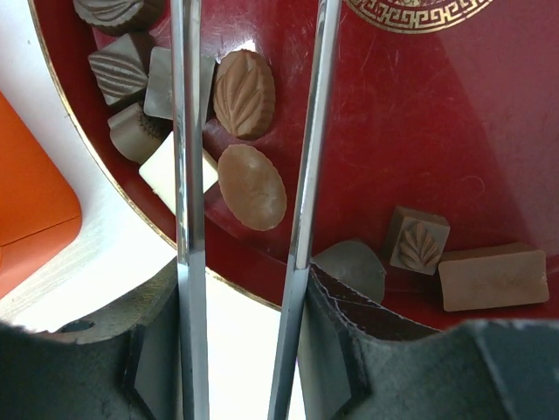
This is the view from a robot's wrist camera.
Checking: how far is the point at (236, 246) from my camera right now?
Roughly 169 millimetres from the viewpoint.

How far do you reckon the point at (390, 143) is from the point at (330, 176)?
The distance is about 27 millimetres.

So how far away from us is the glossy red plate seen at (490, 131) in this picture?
151 millimetres, roughly.

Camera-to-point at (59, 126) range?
179 millimetres.

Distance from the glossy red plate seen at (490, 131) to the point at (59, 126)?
They're about 192 millimetres apart.

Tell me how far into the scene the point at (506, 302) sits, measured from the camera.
The point at (506, 302) sits about 150 millimetres away.

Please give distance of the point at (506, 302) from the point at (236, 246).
It's about 109 millimetres.

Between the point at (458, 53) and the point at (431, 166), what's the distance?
They're about 43 millimetres apart.

